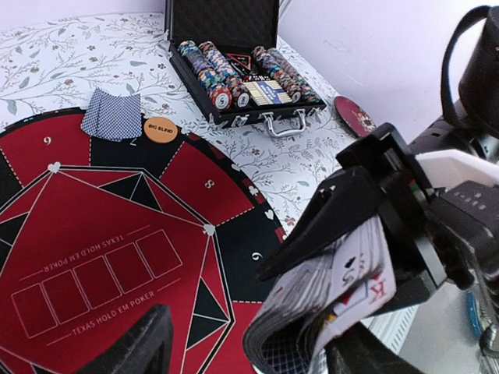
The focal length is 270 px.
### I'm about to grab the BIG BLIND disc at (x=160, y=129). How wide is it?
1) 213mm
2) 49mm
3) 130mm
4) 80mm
2) 49mm

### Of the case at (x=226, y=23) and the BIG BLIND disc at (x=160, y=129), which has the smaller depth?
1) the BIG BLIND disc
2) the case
1) the BIG BLIND disc

